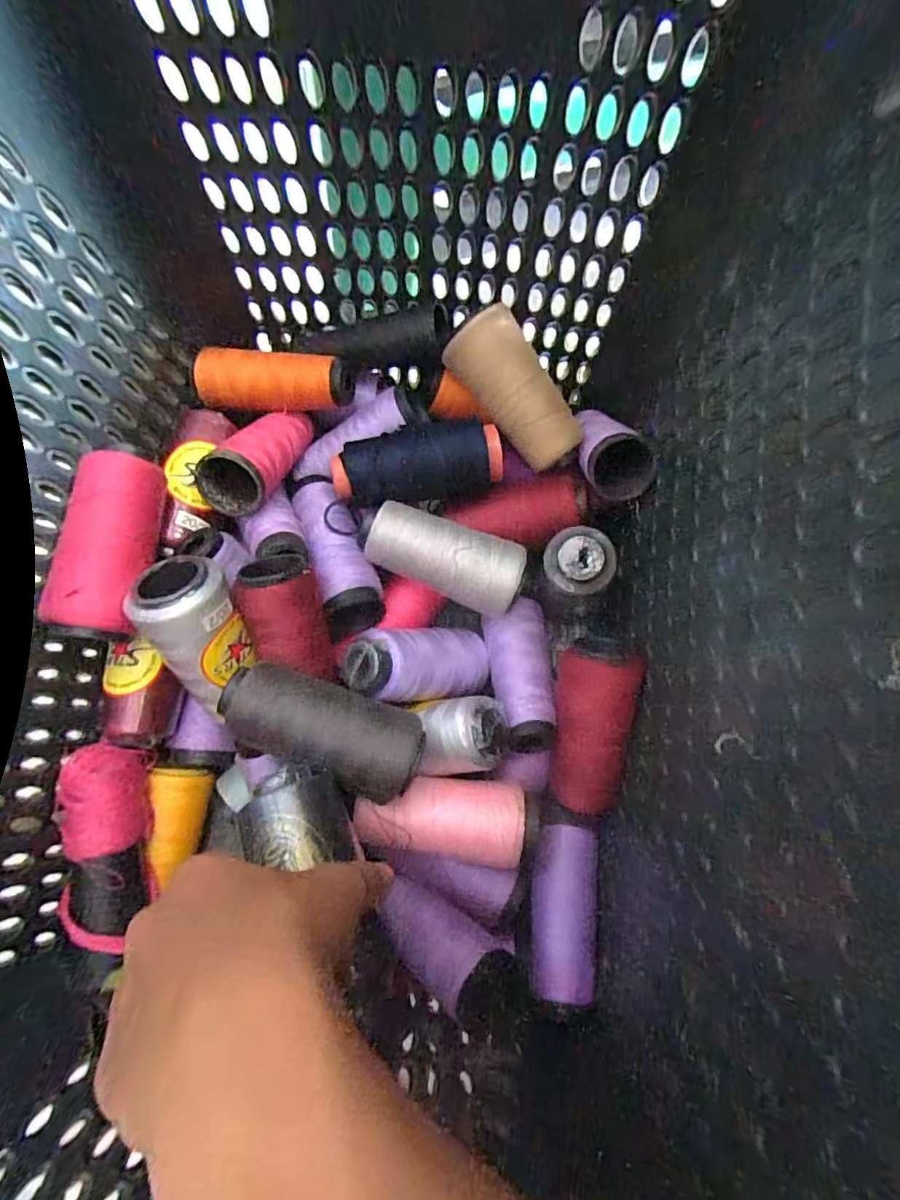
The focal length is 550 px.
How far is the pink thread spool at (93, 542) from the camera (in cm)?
32.8
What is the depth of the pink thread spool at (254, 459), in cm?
38.0
